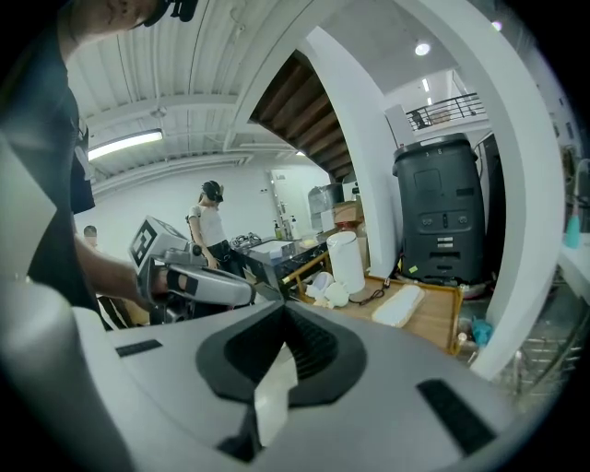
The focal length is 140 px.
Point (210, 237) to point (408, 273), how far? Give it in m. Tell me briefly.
1.72 m
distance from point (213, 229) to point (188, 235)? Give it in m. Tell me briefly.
About 1.78 m, straight-line.
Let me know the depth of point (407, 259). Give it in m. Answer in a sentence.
Point (407, 259) sits about 0.82 m away.
